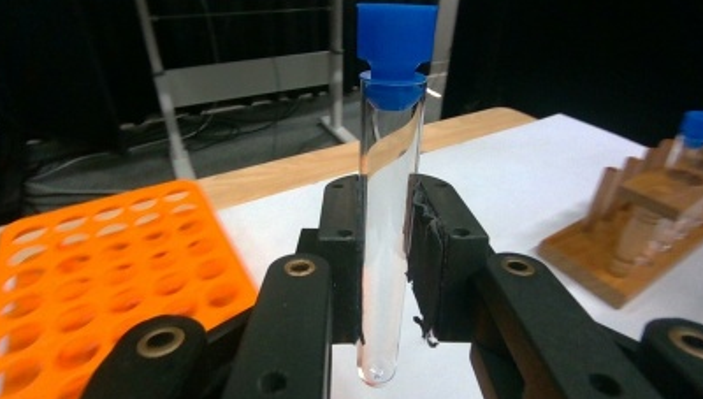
Estimate the camera's range to the orange rack near (x=90, y=275). Use metres. Just the number.
0.21
How do pixel (x=201, y=139) and pixel (x=58, y=79) compare, which is closer to the camera?
pixel (x=58, y=79)
Checking: how far is pixel (x=573, y=257) from my camera right now, in metres? Just the number.
0.28
distance camera pixel (x=183, y=111)
Use metres. Just the number.
1.99
Work out how far pixel (x=57, y=71) is from the camera's viewpoint. Use metres. Just the number.
1.33
depth from camera for pixel (x=313, y=7)
Use metres. Just the number.
1.94
How much distance separates the camera from pixel (x=533, y=94), in metres? Just the number.
1.25
